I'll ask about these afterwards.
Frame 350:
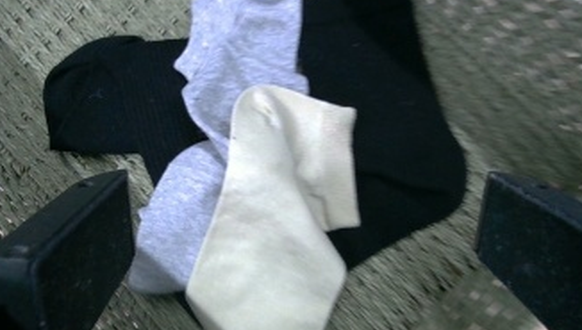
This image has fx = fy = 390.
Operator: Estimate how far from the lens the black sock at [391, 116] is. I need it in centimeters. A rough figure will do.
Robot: It's 23 cm away.
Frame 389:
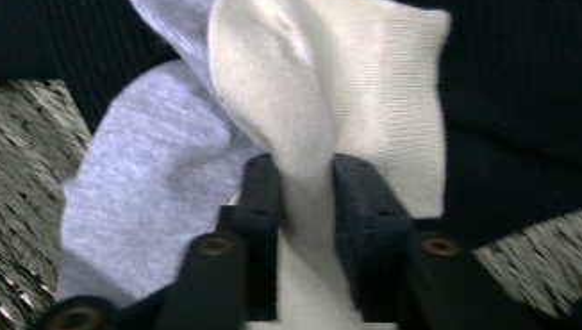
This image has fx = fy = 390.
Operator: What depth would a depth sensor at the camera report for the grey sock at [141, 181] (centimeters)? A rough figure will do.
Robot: It's roughly 11 cm from the lens.
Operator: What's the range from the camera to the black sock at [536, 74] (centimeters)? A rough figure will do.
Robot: It's about 12 cm away.
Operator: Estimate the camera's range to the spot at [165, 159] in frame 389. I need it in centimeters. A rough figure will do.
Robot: The spot at [165, 159] in frame 389 sits about 11 cm away.
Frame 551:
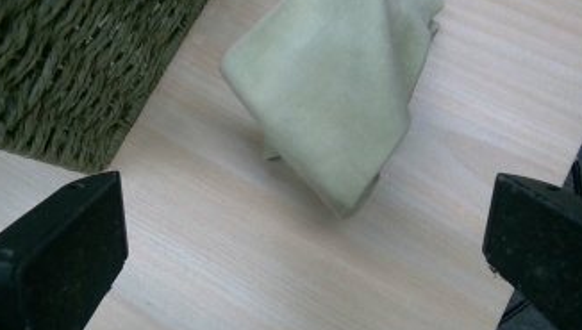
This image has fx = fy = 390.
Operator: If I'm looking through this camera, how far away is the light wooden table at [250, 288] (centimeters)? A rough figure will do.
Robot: Somewhere near 19 cm.
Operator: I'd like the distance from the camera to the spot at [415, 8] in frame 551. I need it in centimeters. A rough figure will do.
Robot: It's 18 cm away.
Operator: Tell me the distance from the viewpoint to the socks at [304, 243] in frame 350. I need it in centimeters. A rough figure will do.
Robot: Somewhere near 20 cm.
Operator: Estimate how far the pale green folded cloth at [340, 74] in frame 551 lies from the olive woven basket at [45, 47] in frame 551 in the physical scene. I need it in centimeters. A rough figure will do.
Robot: Around 10 cm, point to point.
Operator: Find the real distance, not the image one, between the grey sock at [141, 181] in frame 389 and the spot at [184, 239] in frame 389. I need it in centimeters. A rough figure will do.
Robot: approx 2 cm
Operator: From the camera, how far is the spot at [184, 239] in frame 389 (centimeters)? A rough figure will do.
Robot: It's roughly 12 cm from the lens.
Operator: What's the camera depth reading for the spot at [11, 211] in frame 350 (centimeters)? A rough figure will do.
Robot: 20 cm, roughly.
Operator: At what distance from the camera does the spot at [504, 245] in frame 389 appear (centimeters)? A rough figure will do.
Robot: Close to 14 cm.
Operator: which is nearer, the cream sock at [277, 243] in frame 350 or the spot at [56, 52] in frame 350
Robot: The cream sock at [277, 243] in frame 350.
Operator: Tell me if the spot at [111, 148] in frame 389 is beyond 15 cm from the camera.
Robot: No
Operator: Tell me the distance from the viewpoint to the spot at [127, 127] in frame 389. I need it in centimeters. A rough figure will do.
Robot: Somewhere near 11 cm.
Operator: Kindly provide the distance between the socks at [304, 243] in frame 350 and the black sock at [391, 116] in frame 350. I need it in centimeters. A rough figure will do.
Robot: 9 cm or so.
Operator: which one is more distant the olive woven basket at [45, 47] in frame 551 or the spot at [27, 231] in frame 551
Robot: The olive woven basket at [45, 47] in frame 551 sits farther back.
